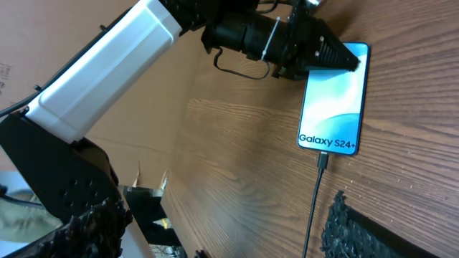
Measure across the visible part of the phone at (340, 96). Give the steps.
Real span ≈ 8.2 cm
Edges: (305, 92), (363, 100)
Apparent span = √((363 - 305)² + (100 - 92)²) = 59 px
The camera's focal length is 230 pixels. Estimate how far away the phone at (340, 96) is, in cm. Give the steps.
Distance = focal length × real span / apparent span = 230 × 8.2 / 59 = 32.0 cm
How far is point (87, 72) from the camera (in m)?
0.25
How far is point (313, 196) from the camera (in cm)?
33.6
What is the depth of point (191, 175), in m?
0.72
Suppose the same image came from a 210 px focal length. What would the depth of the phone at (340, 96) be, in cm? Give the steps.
Distance = focal length × real span / apparent span = 210 × 8.2 / 59 = 29.2 cm
